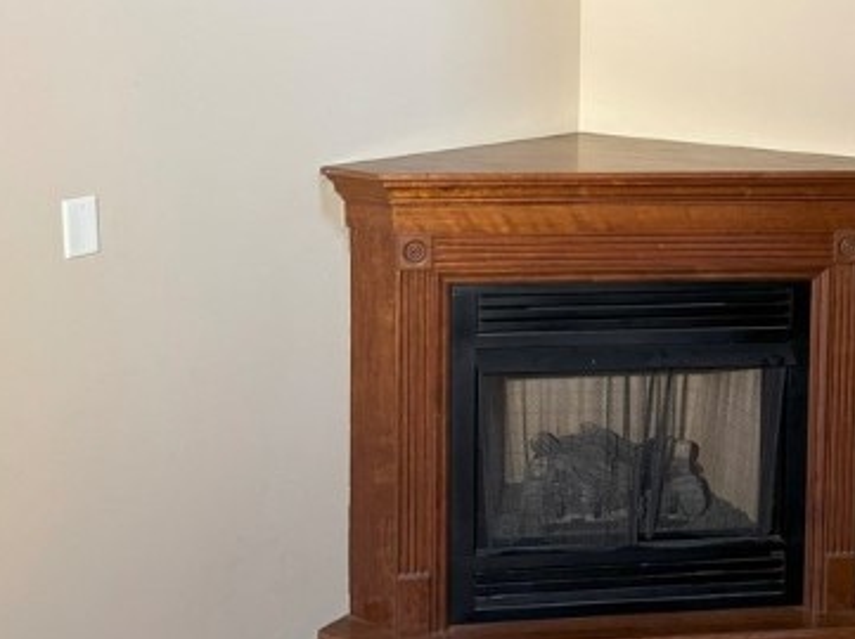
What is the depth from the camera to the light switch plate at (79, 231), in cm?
235.4
